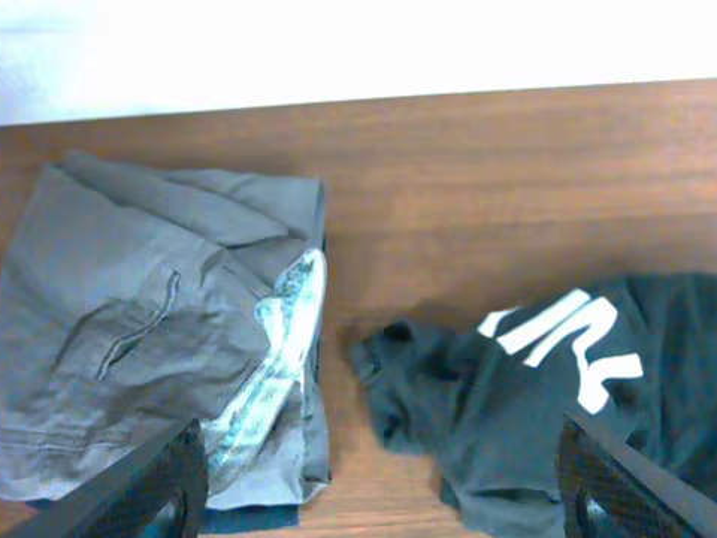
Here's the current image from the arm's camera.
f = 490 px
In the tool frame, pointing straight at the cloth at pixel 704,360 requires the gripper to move down.
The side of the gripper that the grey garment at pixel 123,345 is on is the left.
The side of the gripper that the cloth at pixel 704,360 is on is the right.
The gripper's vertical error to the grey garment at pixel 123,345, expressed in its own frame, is 14.2 centimetres down.
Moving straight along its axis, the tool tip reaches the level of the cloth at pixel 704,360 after 21.7 centimetres.
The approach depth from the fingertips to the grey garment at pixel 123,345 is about 23.4 centimetres.
